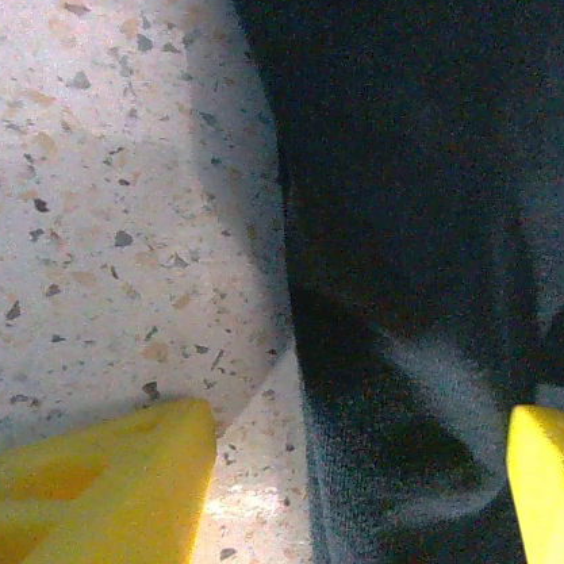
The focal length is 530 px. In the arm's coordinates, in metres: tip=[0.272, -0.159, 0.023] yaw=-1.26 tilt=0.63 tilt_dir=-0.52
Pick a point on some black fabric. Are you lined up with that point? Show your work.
Black fabric: pixel (528, 110)
Spot straight below the gripper: (333, 411)
Error right in the picture ≈ 0.045 m
Error up in the picture ≈ 0.060 m
Picture right, in the arm's axes = (cos(yaw), sin(yaw)) = (cos(-1.26), sin(-1.26)) = (0.306, -0.952)
Picture up, in the arm's axes = (-sin(yaw), cos(yaw)) = (0.952, 0.306)
Move = error right × picture right + error up × picture up = 0.045 × (0.306, -0.952) + 0.060 × (0.952, 0.306) = (0.071, -0.024) m
Goal = tip + move = (0.272, -0.159) + (0.071, -0.024) = (0.343, -0.183) m
Distance to move = √(0.071² + (-0.024)²) = 0.075 m
Lined up (within 0.02 m)? 0.075 ≥ 0.02, so no
